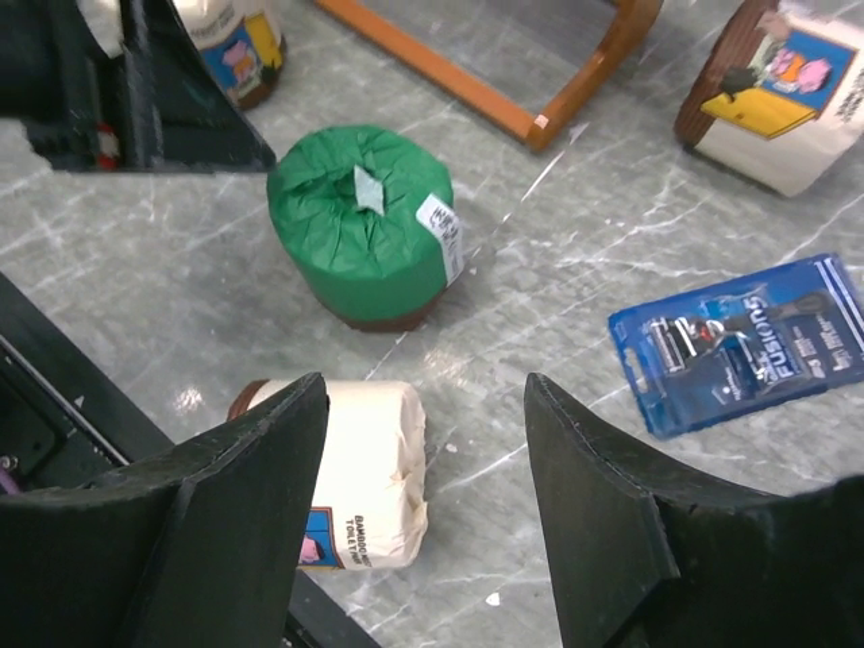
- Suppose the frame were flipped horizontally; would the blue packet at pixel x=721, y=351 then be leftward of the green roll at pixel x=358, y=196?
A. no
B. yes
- B
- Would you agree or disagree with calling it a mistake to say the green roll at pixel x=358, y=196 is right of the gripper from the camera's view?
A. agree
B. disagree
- A
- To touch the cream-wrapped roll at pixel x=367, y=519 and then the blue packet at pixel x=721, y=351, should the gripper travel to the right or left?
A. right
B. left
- A
